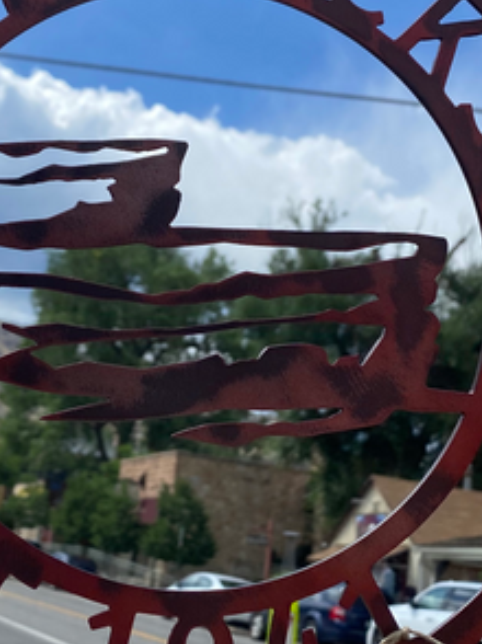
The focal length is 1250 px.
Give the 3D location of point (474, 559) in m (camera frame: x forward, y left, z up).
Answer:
(28.21, -5.14, -5.27)

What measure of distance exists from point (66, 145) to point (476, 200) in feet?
1.83

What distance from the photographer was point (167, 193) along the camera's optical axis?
1.61m

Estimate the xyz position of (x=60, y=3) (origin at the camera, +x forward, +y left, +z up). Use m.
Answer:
(1.71, 0.25, 0.44)

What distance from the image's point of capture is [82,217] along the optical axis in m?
1.61

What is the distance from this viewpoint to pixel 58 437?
41.2 metres

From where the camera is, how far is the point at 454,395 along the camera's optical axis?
167cm

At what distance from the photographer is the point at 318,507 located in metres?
40.3

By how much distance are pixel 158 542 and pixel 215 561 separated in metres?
4.84

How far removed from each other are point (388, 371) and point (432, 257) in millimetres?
178

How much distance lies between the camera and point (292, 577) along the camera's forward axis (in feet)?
5.28

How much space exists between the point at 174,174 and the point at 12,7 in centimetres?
34

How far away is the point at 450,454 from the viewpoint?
1.69m

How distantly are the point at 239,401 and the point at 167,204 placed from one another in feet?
0.88

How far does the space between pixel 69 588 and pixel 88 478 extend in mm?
34689

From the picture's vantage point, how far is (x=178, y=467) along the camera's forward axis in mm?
36672

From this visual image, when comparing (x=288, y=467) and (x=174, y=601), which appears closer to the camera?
(x=174, y=601)

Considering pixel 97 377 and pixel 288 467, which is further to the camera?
pixel 288 467

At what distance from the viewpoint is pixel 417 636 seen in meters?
1.65

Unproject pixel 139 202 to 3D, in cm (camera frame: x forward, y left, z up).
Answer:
(161, 13, 15)

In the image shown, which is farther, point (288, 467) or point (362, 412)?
point (288, 467)
